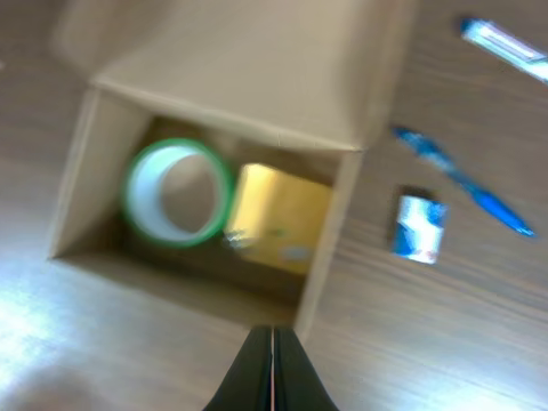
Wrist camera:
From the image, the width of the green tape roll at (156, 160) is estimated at 9 cm.
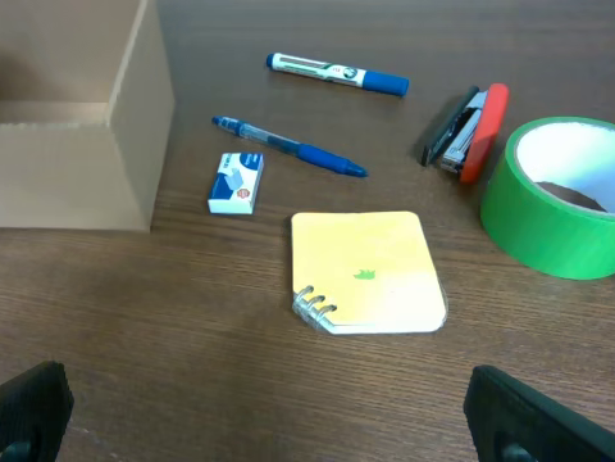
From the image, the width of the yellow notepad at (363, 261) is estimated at 8 cm.
